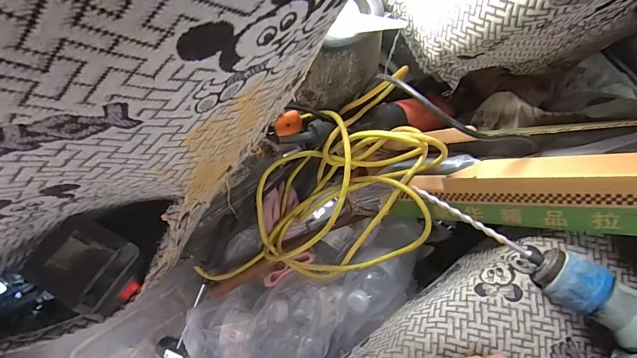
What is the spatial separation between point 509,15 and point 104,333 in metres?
0.781

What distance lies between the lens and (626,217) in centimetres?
34.1

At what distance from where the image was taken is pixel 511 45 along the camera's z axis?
38.6 centimetres

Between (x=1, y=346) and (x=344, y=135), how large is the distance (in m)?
0.383

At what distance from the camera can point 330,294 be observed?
550mm

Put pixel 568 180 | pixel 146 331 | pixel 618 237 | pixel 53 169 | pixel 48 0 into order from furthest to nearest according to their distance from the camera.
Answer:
pixel 146 331, pixel 618 237, pixel 568 180, pixel 53 169, pixel 48 0

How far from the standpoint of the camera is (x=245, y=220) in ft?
2.009

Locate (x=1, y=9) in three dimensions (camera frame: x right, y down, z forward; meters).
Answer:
(-0.067, -0.036, 0.074)

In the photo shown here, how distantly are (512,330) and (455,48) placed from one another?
0.316m

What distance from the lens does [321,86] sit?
47.2cm

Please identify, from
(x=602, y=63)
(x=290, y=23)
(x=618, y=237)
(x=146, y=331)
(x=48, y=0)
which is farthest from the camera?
(x=602, y=63)

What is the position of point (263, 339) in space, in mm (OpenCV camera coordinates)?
(-83, 242, 533)

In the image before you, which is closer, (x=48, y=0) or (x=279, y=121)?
(x=48, y=0)

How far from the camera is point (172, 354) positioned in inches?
23.98

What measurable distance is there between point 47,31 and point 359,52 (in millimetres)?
387

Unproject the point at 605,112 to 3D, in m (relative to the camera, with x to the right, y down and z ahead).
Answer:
(0.423, -0.098, 0.520)

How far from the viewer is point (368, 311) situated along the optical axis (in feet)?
1.732

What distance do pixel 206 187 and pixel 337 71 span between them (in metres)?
0.229

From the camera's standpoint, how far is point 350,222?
0.611 metres

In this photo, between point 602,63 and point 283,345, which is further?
point 602,63

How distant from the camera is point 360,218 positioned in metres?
0.609

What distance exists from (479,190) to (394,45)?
0.829 feet

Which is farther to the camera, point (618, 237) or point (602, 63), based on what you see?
point (602, 63)
